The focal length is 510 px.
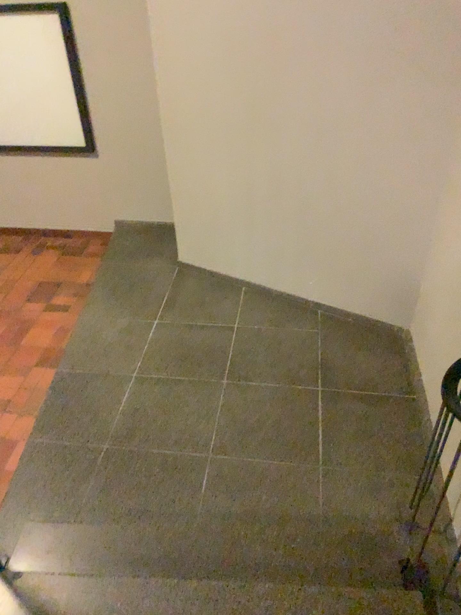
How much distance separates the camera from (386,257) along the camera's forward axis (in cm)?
319

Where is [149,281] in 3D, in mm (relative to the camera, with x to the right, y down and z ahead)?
(-639, -157, 4059)

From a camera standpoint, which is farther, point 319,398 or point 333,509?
point 319,398

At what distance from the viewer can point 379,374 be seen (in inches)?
123

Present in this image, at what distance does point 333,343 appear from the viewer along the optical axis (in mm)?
3377

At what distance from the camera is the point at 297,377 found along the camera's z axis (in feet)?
10.4

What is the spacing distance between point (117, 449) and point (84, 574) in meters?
0.81

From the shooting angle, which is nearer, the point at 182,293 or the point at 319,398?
the point at 319,398

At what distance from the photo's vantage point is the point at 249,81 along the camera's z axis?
3047 mm

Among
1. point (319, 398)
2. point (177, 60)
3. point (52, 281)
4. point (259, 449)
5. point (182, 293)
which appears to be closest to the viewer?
point (259, 449)

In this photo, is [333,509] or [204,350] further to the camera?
[204,350]

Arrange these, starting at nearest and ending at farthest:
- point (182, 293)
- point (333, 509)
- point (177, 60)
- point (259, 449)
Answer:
point (333, 509)
point (259, 449)
point (177, 60)
point (182, 293)

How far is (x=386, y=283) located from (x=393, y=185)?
26.5 inches

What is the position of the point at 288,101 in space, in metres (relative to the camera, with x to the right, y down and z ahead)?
(0.34, -1.16, 2.98)

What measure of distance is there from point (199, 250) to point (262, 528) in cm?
227

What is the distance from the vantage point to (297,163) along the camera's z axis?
3166 millimetres

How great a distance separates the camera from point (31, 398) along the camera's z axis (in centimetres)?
328

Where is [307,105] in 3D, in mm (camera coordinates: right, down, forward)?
(447, -1120, 2939)

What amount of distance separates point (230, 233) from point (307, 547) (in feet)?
7.38

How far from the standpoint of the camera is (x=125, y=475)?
2637 mm

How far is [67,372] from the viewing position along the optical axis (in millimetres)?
3254

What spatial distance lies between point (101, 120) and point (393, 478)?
349 cm

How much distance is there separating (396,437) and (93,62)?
346 cm
